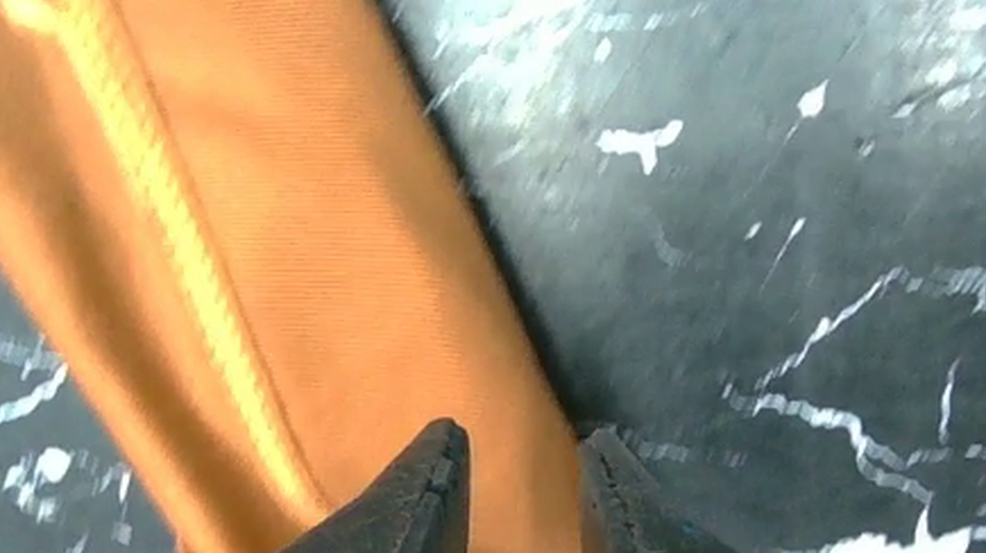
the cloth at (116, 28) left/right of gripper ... Left
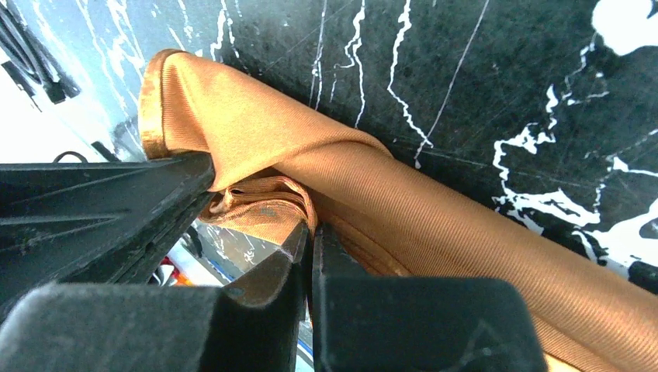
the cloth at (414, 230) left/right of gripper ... Right
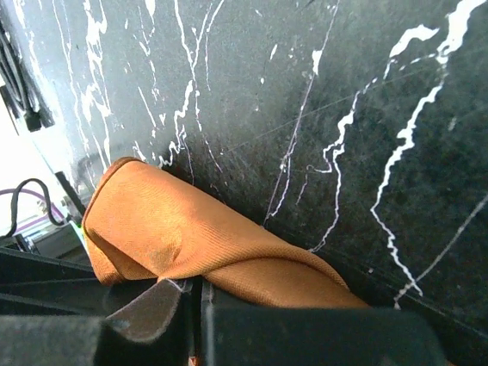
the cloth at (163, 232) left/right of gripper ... Left
